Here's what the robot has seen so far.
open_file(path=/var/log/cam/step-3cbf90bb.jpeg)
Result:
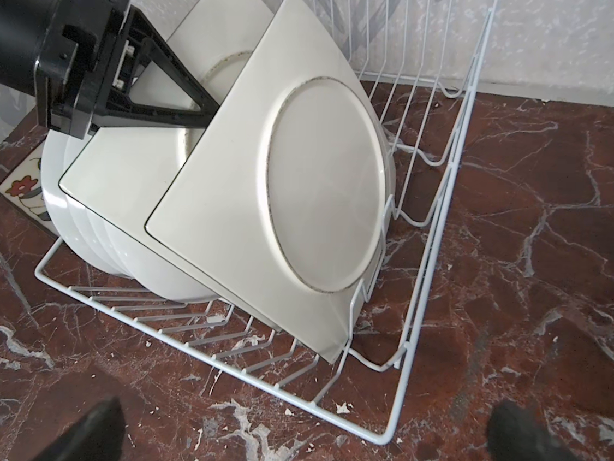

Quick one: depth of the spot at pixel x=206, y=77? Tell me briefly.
The spot at pixel x=206, y=77 sits about 0.258 m away.

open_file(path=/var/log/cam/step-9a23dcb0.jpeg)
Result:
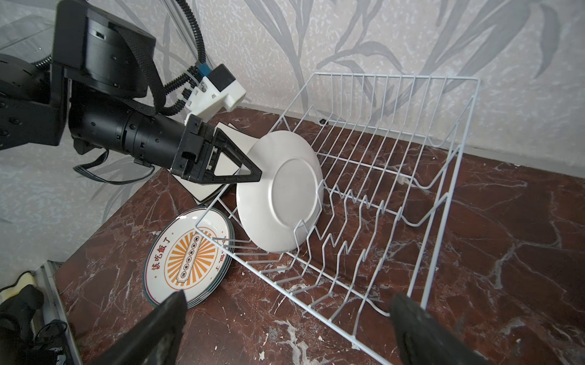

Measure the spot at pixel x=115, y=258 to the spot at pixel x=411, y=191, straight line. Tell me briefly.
Looks like 0.703 m.

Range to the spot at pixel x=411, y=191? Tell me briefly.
That's 0.399 m.

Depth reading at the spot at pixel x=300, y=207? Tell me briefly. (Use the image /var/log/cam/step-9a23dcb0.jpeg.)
0.355 m.

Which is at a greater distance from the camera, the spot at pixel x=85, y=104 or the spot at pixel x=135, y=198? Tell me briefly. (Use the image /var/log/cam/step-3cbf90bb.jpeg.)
The spot at pixel x=135, y=198 is deeper.

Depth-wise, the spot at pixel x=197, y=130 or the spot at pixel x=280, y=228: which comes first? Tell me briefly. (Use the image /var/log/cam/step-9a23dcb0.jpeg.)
That would be the spot at pixel x=197, y=130.

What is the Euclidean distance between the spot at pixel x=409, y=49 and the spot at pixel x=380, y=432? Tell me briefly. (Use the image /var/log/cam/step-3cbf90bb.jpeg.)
0.447 m or so.

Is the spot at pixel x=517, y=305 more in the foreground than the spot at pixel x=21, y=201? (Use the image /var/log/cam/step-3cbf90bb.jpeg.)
Yep.

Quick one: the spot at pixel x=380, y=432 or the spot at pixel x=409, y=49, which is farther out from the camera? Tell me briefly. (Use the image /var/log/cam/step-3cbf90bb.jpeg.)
The spot at pixel x=409, y=49 sits farther back.

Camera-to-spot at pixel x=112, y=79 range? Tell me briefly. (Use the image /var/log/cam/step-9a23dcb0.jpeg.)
0.195 m, roughly.

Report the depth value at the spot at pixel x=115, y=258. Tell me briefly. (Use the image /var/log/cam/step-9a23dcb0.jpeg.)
It's roughly 0.519 m from the lens.

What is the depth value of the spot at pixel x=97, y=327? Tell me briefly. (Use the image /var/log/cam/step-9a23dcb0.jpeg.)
Estimated at 0.426 m.

